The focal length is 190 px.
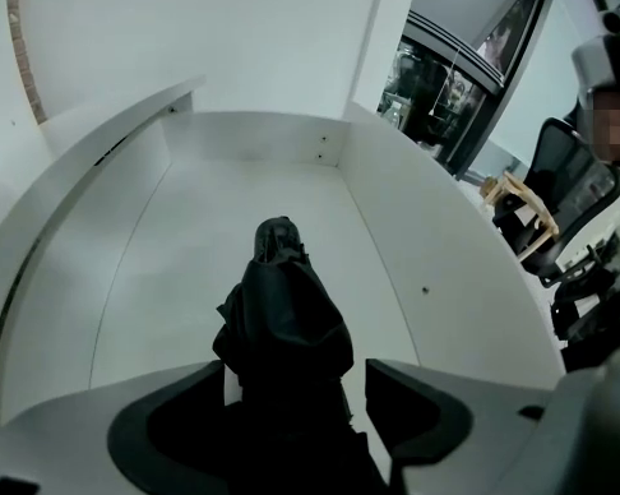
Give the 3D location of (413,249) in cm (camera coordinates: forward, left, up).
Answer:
(16.7, -9.6, 0.0)

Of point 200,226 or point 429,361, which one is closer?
point 429,361

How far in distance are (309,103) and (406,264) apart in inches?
23.72

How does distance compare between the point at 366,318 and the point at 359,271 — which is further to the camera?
the point at 359,271

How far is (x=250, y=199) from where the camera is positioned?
232 millimetres

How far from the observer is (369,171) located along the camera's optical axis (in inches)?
9.38

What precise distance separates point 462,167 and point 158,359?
1629 millimetres

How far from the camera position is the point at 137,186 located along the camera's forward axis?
0.17 metres

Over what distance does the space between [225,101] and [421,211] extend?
2.027 ft

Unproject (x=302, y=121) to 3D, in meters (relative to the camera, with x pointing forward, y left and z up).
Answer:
(0.266, 0.009, 0.190)

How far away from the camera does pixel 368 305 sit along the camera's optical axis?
17.2cm

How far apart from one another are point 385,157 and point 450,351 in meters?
0.20

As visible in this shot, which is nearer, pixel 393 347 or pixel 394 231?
pixel 393 347

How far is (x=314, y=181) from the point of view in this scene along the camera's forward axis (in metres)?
0.28

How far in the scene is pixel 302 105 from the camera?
1.775 feet

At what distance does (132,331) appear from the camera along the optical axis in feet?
0.36

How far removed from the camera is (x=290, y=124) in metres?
0.27

